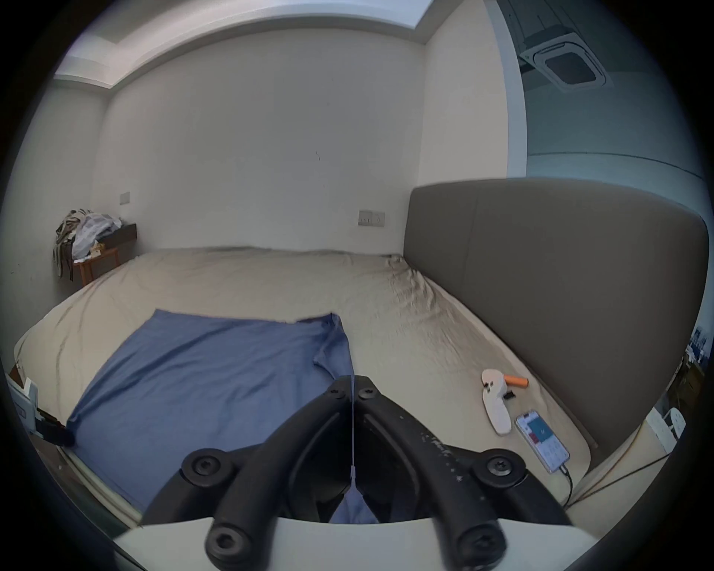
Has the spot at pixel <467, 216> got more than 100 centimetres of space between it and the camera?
No
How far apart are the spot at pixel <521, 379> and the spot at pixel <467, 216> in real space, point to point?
59.1 centimetres
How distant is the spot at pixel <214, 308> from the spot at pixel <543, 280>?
94.9 centimetres
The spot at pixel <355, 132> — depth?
114.8 centimetres
